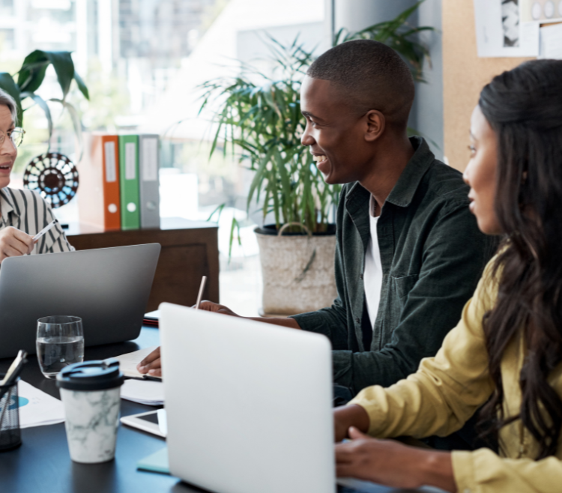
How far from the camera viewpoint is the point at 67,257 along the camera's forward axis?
1267 millimetres

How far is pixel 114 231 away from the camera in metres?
2.60

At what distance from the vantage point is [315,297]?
3.26m

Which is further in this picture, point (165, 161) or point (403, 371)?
point (165, 161)

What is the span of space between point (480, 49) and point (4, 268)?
7.43 feet

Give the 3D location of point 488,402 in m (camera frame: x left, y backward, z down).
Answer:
(-0.31, -1.03, 0.23)

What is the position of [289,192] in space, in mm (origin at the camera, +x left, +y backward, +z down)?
(-38, -3059, -234)

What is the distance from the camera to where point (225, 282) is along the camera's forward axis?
13.2 ft

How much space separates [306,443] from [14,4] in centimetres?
325

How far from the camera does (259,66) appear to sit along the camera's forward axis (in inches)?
147

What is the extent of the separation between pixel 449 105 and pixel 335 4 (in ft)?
3.20

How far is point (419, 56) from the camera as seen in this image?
10.7 ft

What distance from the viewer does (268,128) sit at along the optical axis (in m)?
3.25

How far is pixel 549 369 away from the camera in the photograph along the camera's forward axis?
92 centimetres

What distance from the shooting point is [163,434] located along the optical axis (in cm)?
95

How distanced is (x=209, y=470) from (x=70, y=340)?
1.58 feet

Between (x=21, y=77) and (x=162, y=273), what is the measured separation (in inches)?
35.9

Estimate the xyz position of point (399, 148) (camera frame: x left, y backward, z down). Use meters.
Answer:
(-0.26, -1.51, -0.21)

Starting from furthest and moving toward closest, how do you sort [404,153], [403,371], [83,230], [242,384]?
[83,230] → [404,153] → [403,371] → [242,384]

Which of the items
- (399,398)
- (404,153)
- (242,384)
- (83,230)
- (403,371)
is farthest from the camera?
(83,230)

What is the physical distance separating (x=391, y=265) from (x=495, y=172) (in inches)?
21.4

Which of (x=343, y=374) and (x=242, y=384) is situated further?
(x=343, y=374)

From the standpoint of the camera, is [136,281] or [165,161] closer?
[136,281]
